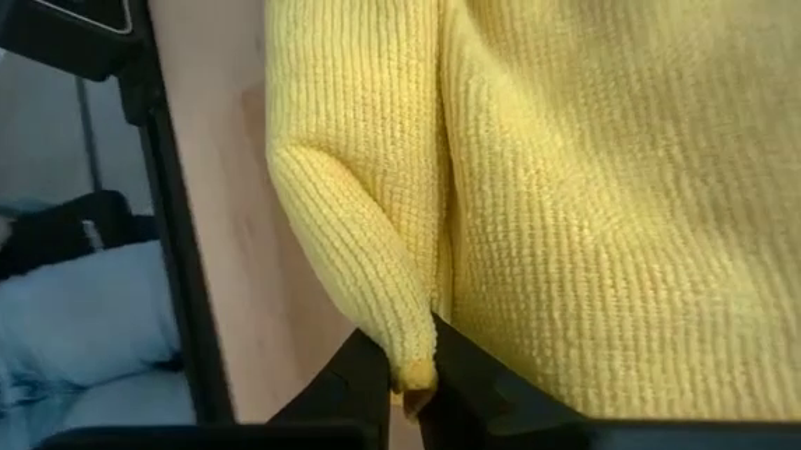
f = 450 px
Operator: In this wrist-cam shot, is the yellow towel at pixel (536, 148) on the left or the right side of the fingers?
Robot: right
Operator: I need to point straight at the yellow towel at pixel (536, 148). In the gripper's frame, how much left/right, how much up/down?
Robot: right 3.2 centimetres; up 4.1 centimetres
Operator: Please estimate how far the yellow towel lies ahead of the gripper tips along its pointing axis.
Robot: about 1.3 centimetres
